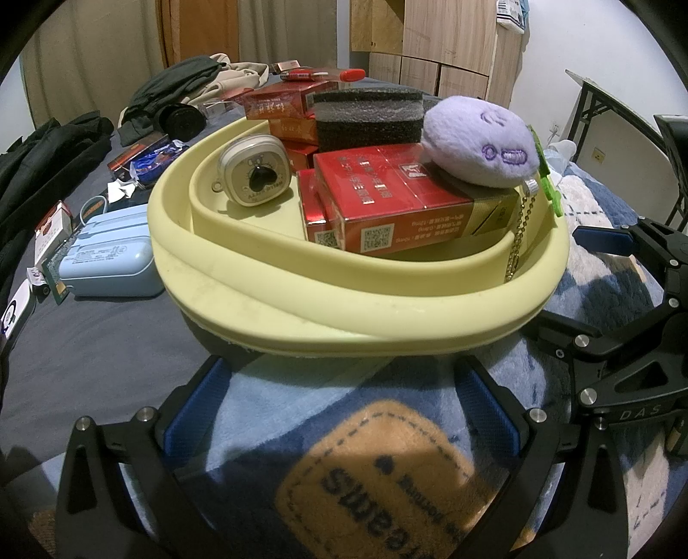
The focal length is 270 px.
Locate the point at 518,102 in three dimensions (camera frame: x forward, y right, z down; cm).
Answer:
(119.7, 122.7, -125.5)

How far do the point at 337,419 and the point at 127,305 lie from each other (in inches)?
5.00

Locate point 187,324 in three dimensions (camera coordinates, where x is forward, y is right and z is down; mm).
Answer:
(109, -72, 19)

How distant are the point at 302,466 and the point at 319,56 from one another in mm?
1982

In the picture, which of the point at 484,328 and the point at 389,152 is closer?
the point at 484,328

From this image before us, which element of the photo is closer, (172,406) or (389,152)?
(172,406)

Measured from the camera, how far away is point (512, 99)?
1215mm

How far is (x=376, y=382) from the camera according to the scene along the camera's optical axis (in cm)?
9.1

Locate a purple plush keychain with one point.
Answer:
(482, 142)

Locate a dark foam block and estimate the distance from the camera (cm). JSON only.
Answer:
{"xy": [368, 114], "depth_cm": 10.8}

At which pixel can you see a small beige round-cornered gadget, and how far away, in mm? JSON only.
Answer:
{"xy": [254, 172], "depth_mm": 123}

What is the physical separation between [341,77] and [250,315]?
16.0 centimetres

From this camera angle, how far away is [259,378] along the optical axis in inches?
3.62

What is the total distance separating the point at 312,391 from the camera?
8.8cm

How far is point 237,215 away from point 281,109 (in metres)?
0.073

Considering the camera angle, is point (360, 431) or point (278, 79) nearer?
point (360, 431)

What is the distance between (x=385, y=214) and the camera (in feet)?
0.285

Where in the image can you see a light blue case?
(108, 262)

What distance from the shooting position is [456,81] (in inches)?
46.26

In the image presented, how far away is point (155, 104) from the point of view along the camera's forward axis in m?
0.286

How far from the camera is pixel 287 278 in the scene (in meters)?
0.066

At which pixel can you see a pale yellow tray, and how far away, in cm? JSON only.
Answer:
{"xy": [327, 301], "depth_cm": 6.3}
